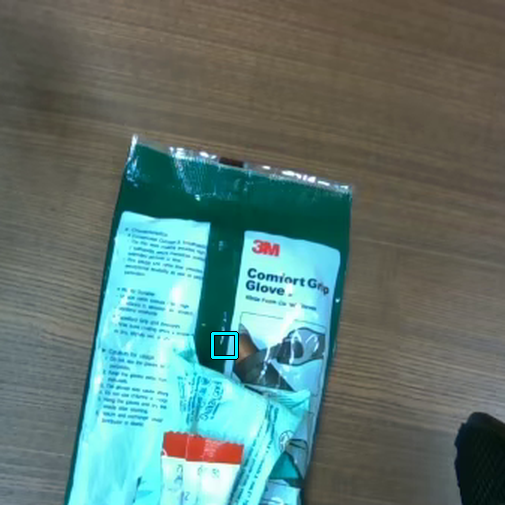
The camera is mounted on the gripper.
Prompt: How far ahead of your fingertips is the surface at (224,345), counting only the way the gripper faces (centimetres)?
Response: 14.9 centimeters

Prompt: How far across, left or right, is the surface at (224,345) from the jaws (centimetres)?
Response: 0.5 centimeters to the right

